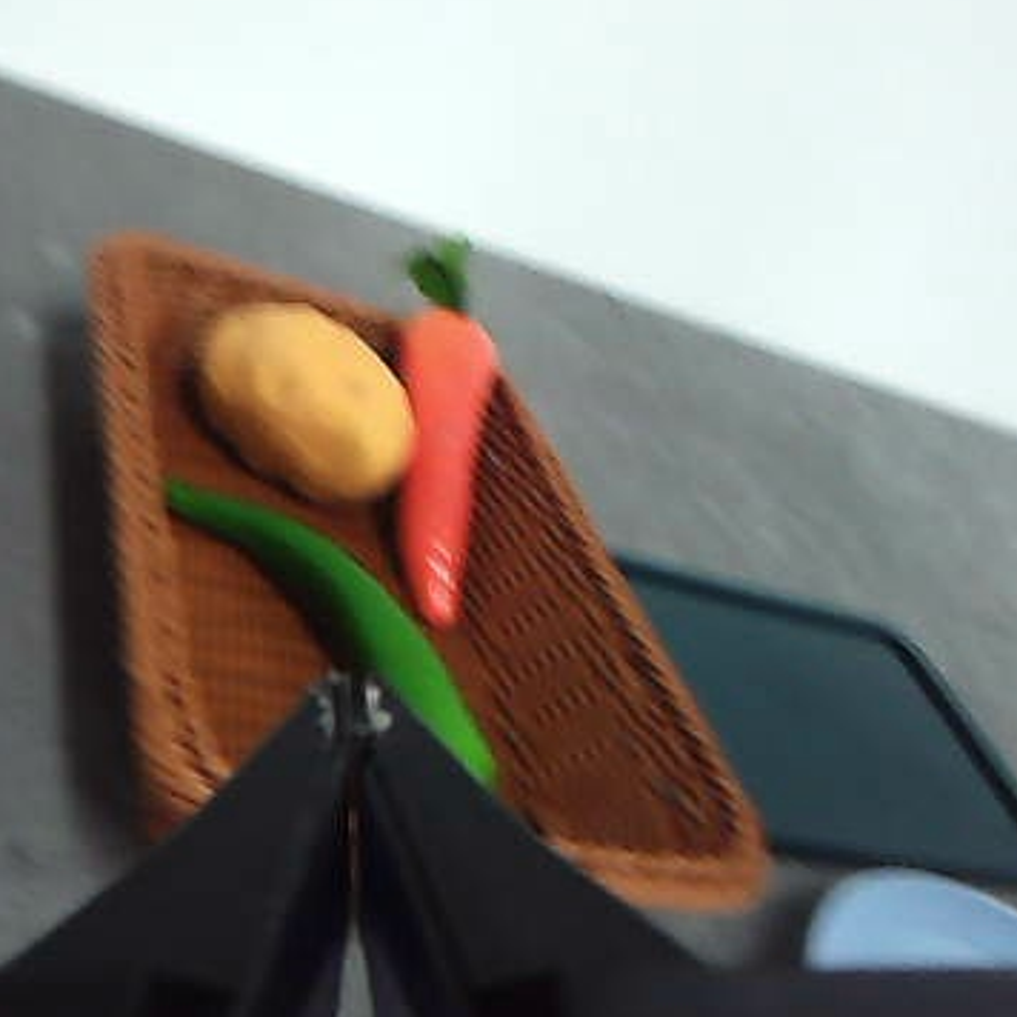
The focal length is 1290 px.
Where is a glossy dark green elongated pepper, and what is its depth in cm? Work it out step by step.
Pixel: (338, 592)
Edge pixels: (327, 640), (378, 582)
Apparent size = sqrt((378 - 327)**2 + (640 - 582)**2) = 77 px
Actual size ~ 2.6 cm
Depth = focal length * actual size / apparent size = 1290 * 2.6 / 77 = 43.6 cm
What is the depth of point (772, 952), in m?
0.446
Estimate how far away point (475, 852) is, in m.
0.093
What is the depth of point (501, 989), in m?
0.068
